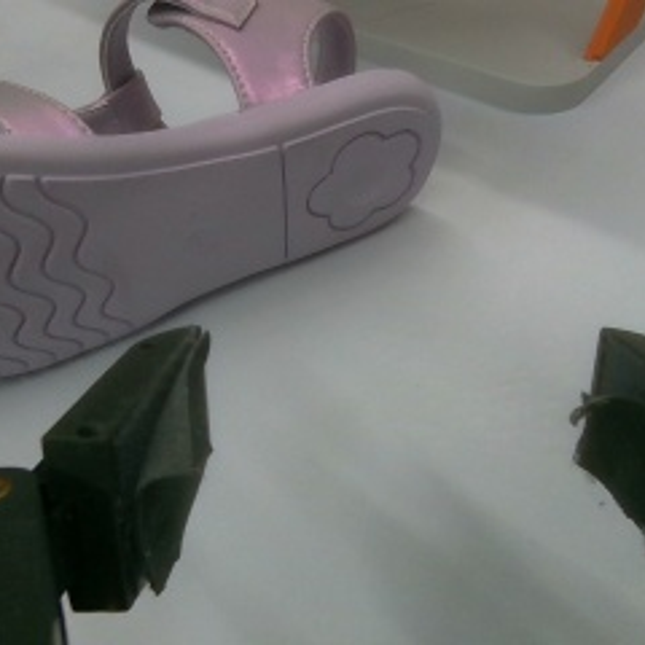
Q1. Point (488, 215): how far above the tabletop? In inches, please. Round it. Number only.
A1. 0

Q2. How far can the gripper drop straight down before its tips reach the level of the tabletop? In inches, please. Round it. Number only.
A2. 2

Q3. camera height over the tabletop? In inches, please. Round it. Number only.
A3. 5

